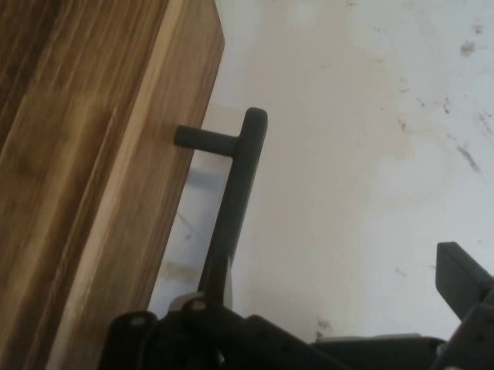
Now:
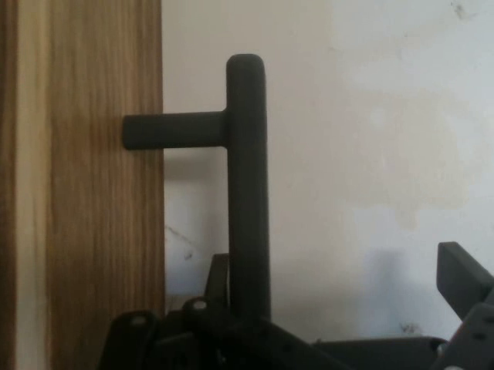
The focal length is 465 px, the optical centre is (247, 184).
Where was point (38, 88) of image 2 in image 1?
[150, 89]
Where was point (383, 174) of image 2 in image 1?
[329, 214]
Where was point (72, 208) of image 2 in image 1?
[143, 156]
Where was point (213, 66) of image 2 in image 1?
[238, 119]
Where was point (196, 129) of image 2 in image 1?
[218, 143]
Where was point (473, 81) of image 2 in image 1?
[400, 170]
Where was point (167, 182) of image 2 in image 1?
[187, 183]
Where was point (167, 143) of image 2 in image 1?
[199, 146]
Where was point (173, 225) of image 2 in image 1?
[182, 213]
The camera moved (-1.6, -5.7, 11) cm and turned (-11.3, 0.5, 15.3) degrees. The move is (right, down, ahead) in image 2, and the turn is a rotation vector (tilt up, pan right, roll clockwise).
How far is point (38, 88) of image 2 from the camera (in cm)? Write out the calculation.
Match in image 1: (150, 89)
Lens distortion: small
Corrected for the turn = (150, 89) rotated by (11.3, -0.5, -15.3) degrees = (105, 21)
Parallax in x = 105 - 38 = 67 px
Pixels from centre = 105 - 247 = -142 px
Depth = (focal length · move right - pixels from centre · move ahead) / parallax = (465 · (-1.6) - (-142) · 11) / 67 = (-744 - (-1562)) / 67 = 818 / 67 = 12.2 cm
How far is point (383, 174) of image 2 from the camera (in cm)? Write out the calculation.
Match in image 1: (329, 214)
Lens distortion: small
Corrected for the turn = (329, 214) rotated by (11.3, -0.5, -15.3) degrees = (319, 100)
Parallax in y = 100 - 174 = -74 px
Pixels from centre = 100 - 184 = -84 px
Depth = (focal length · move down - pixels from centre · move ahead) / parallax = (465 · (-5.7) - (-84) · 11) / (-74) = (-2650.5 - (-924)) / (-74) = -1726.5 / (-74) = 23.3 cm
